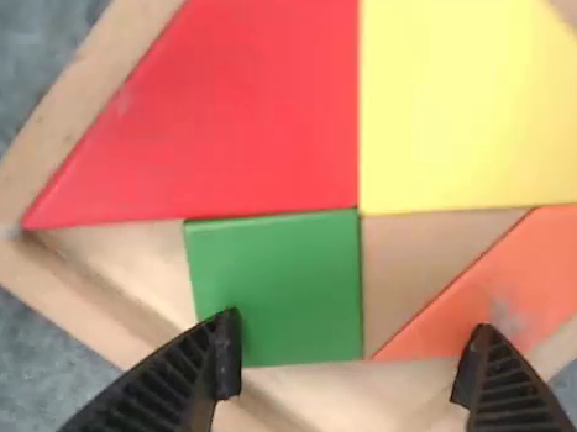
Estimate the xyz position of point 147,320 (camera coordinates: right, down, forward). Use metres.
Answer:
(-0.033, 0.025, 0.130)

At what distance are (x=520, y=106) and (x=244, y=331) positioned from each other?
7.6 cm

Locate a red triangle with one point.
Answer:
(223, 117)

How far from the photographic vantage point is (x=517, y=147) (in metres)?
0.116

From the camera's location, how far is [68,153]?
0.114m

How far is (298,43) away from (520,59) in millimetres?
43

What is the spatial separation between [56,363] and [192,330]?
5.4 cm

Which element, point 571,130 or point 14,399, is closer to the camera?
point 571,130

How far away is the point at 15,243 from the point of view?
0.395 feet

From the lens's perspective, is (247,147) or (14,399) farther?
(14,399)

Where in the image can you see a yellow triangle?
(483, 95)

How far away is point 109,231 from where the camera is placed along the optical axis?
126mm

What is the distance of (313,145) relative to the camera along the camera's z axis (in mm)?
115

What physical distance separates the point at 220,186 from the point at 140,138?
0.062 feet

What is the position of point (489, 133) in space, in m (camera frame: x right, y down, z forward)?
(0.040, -0.016, 0.115)

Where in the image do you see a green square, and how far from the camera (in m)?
[279, 286], 0.127 m

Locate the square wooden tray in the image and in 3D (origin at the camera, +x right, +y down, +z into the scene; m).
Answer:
[113, 317], at (-0.040, 0.023, 0.126)

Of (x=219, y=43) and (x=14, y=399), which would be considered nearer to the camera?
(x=219, y=43)

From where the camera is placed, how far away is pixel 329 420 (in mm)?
144

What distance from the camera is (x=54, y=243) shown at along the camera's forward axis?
0.126 m

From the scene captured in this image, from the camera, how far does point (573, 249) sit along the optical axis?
12.5 centimetres
